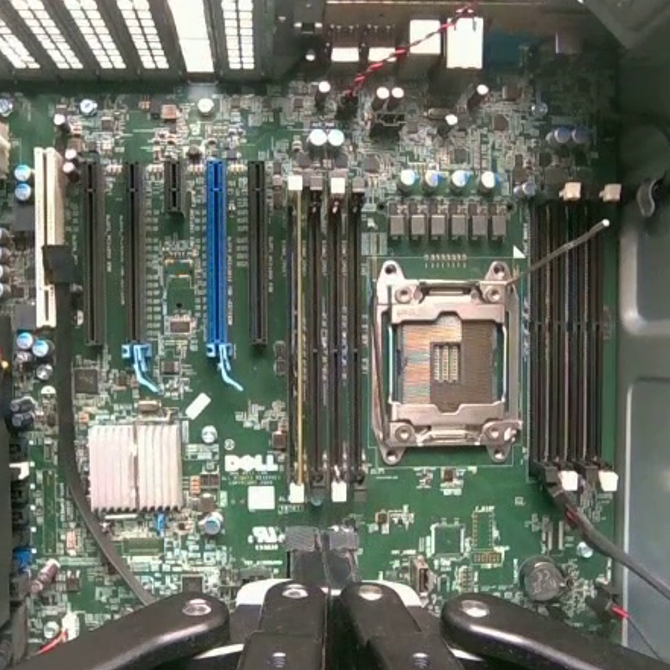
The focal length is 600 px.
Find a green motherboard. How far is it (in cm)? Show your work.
Position in the image: (240, 366)
Endpoints: (35, 337), (613, 337)
Size in the image = 613 - 35 = 578 px
True size ≈ 29.9 cm
Distance = focal length * true size / size in the image = 600 * 29.9 / 578 = 31.0 cm
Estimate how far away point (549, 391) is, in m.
0.312
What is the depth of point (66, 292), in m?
0.289
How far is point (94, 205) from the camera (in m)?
0.293
